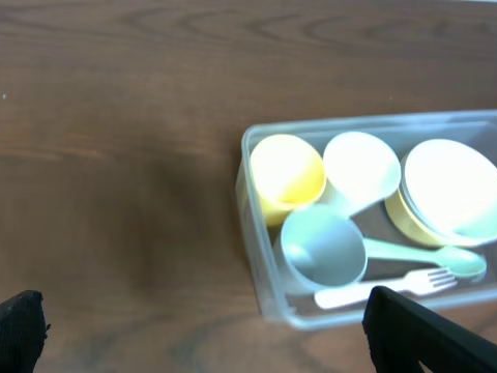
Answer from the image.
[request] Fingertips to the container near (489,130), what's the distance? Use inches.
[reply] I estimate 17.4 inches.
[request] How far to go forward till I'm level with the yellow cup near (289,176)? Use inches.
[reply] 10.4 inches along the approach axis.
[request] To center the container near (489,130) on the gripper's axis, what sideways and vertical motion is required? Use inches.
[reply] Go 12.9 inches right and 1.4 inches down.
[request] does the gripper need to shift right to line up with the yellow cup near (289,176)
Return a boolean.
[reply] true
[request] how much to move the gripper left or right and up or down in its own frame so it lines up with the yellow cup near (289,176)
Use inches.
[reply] It's 3.9 inches right and 3.1 inches down.
